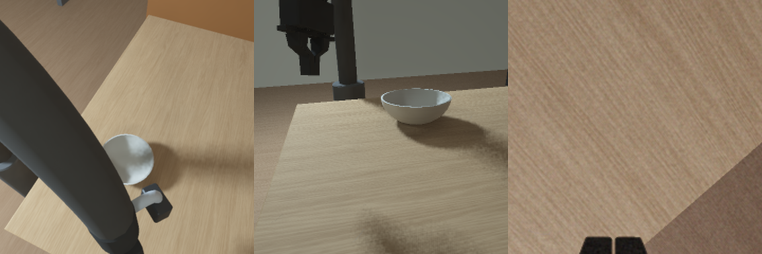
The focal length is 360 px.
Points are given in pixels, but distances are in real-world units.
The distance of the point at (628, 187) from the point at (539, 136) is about 6.2 cm.
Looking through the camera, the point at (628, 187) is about 21.9 cm away.
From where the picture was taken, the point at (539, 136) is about 20.4 cm away.
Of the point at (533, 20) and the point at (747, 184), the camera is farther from the point at (747, 184).
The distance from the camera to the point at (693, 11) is 22.7 cm.
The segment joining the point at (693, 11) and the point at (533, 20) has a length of 9.3 cm.
